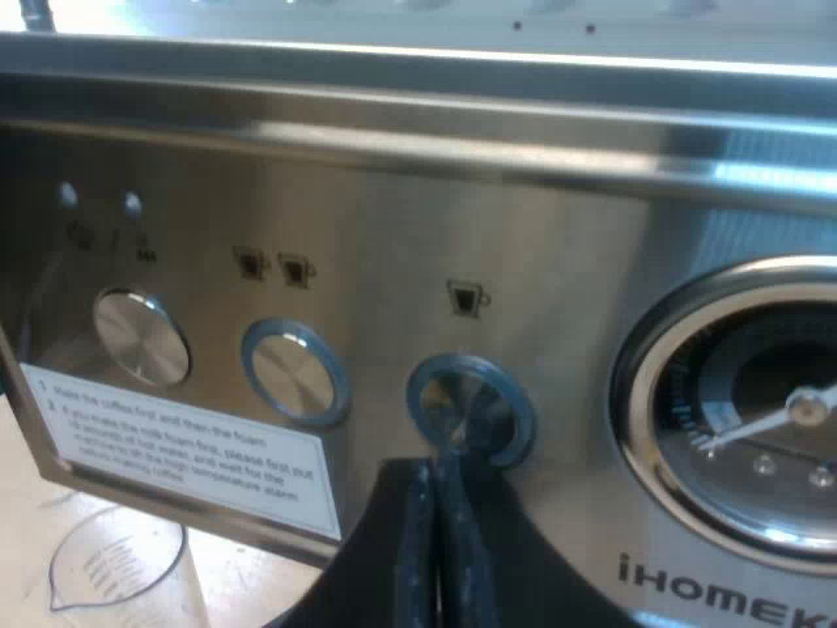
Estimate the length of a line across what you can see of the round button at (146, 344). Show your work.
Real size ≈ 1.9 cm
Edges: (107, 293), (175, 382)
Apparent size = sqrt((175 - 107)^2 + (382 - 293)^2) = 112 px
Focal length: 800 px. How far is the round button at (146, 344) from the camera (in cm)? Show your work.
Depth = focal length * real size / apparent size = 800 * 1.9 / 112 = 13.6 cm
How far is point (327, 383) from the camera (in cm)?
12.7
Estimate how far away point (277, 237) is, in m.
0.115
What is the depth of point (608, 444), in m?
0.111
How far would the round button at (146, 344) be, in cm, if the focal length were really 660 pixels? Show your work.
Depth = focal length * real size / apparent size = 660 * 1.9 / 112 = 11.2 cm
